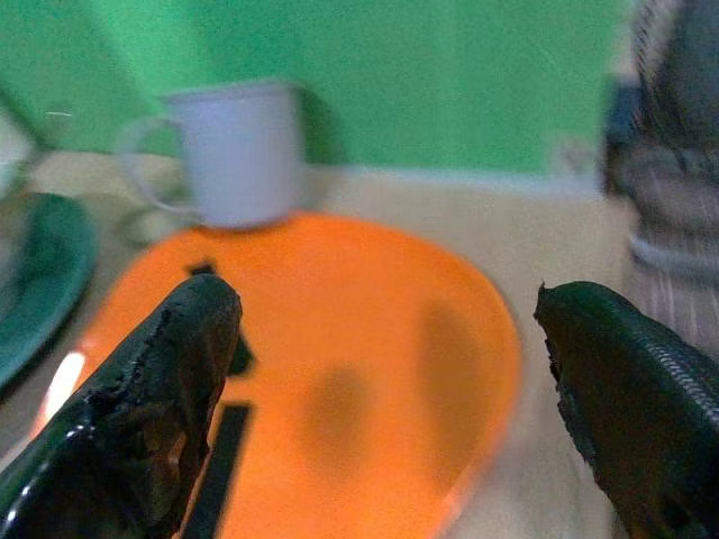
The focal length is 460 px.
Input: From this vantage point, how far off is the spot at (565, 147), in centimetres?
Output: 27.2 centimetres
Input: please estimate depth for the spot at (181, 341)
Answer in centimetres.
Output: 7.4 centimetres
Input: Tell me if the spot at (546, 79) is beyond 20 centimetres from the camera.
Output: yes
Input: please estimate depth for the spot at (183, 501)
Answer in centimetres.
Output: 7.0 centimetres
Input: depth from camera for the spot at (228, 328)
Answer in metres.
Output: 0.093 metres
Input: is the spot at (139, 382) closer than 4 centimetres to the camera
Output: no
